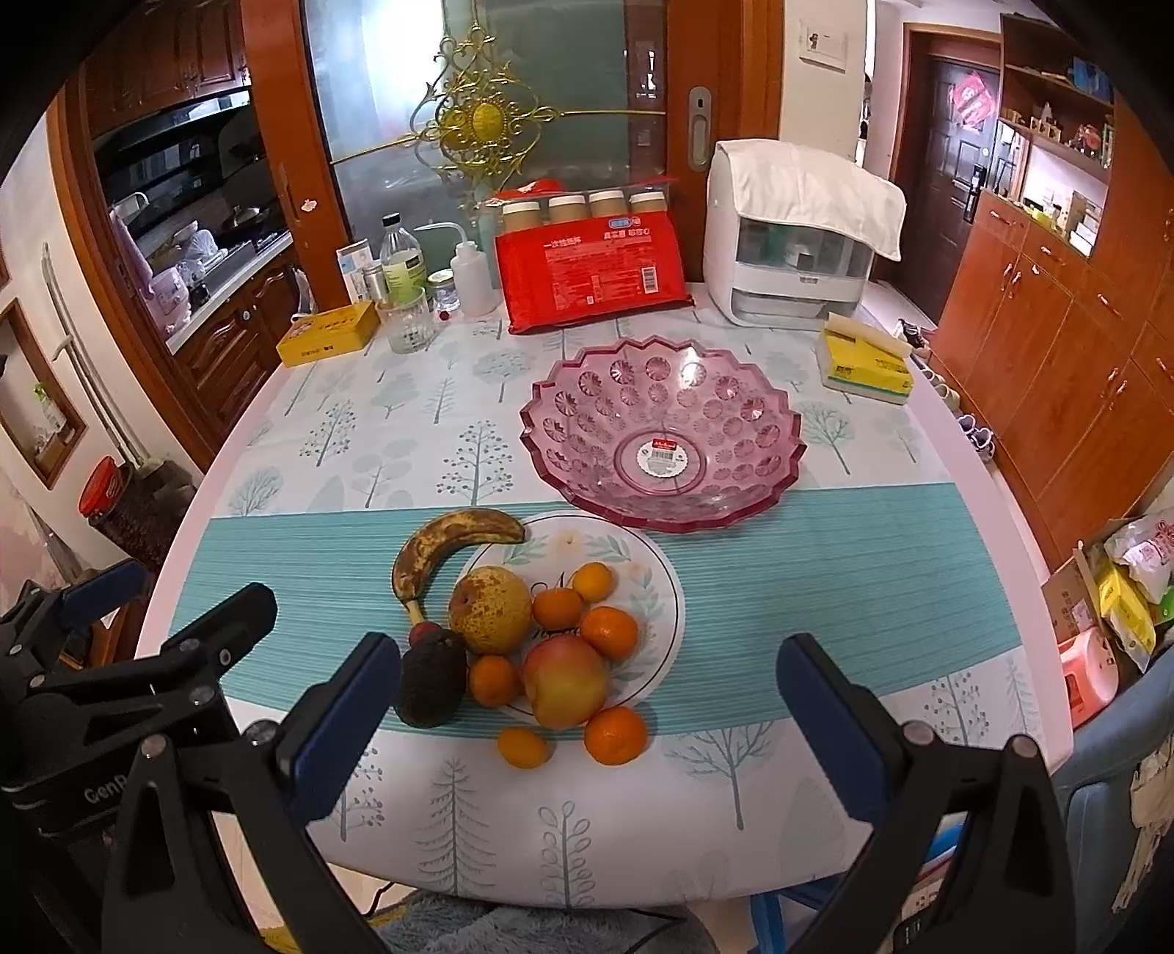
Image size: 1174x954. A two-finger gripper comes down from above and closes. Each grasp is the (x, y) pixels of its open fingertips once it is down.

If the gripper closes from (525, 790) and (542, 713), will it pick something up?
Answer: No

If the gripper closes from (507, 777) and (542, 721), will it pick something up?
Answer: No

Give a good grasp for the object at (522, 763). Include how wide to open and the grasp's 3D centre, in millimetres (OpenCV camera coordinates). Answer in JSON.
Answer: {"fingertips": [[496, 728], [555, 770]], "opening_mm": 56, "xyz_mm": [-47, 182, 298]}

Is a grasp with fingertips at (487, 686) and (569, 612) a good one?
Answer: No

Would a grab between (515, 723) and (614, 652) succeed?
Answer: Yes

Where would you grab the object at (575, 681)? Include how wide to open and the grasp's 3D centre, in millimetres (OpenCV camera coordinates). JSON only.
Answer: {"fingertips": [[520, 729], [624, 666]], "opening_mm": 88, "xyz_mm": [-11, 138, 299]}

